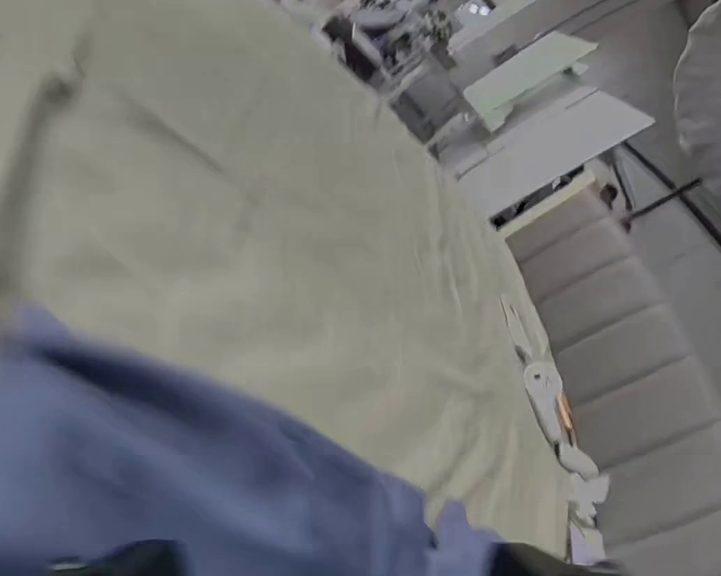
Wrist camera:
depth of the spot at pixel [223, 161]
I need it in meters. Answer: About 0.303 meters.
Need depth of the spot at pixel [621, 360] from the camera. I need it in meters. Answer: About 0.794 meters.
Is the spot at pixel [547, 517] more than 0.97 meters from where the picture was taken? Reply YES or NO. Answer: NO.
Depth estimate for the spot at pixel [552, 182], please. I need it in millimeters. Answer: About 2670 millimeters.
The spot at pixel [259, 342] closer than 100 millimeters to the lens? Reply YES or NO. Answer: NO.
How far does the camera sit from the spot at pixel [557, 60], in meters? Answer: About 3.451 meters.
